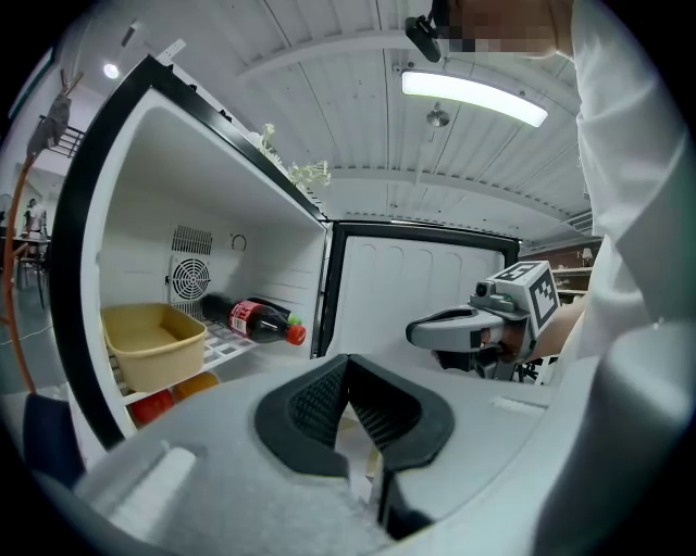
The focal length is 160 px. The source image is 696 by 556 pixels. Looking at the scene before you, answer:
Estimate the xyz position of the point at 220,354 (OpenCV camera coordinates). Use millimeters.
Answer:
(-178, 111, 183)

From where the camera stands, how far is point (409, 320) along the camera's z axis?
326mm

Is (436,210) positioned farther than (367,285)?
Yes

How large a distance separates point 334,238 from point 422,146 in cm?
205.1

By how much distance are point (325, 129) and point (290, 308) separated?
2357 mm

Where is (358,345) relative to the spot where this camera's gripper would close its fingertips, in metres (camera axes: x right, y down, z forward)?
(0.016, 0.105, 0.243)

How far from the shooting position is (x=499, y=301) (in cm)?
14.8

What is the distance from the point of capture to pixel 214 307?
0.263 meters

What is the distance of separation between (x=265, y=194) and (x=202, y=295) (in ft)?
0.830

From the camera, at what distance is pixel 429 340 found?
0.507 ft

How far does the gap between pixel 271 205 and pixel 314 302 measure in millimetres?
233

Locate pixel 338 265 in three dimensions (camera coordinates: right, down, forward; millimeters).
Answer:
(-20, -23, 367)

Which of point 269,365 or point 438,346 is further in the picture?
point 269,365

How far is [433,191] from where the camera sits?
2685 mm

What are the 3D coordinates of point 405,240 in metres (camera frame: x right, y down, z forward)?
(0.122, -0.075, 0.333)

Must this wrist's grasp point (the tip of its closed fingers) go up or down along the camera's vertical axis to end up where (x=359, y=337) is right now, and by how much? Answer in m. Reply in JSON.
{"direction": "down", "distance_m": 0.085}

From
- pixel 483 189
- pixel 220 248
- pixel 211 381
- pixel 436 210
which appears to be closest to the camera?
pixel 211 381

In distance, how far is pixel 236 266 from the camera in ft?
1.220

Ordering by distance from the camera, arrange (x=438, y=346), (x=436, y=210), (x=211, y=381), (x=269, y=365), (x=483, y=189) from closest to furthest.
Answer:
(x=438, y=346) < (x=211, y=381) < (x=269, y=365) < (x=483, y=189) < (x=436, y=210)

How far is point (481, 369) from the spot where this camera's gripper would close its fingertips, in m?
0.177

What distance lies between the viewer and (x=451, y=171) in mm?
2034

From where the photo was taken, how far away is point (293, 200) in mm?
241

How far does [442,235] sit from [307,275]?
31.5 centimetres

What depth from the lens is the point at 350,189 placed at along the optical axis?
3149mm

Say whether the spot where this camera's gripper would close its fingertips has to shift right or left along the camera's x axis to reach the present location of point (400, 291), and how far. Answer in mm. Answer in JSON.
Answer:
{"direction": "right", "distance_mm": 104}

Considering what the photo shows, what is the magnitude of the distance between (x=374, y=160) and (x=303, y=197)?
8.495 ft

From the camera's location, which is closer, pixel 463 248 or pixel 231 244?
pixel 463 248
